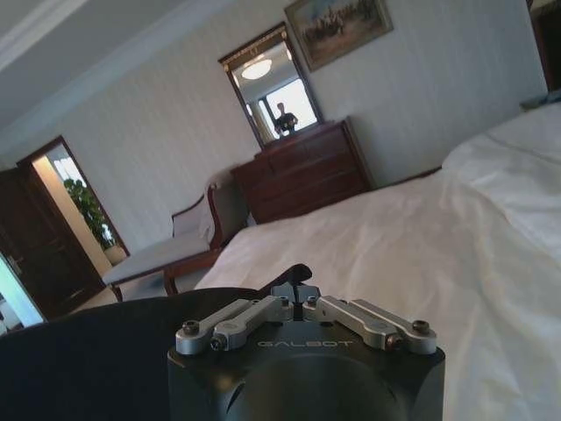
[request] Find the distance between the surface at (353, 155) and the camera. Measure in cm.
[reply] Close to 291.2 centimeters.
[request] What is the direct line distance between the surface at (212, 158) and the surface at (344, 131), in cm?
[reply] Around 155.6 centimeters.
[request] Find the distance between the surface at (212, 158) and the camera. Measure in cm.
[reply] It's roughly 376.7 centimeters from the lens.
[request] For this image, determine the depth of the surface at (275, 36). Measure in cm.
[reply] Somewhere near 314.2 centimeters.
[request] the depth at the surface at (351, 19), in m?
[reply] It's 2.988 meters away.
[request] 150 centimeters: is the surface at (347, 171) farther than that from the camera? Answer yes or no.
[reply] yes
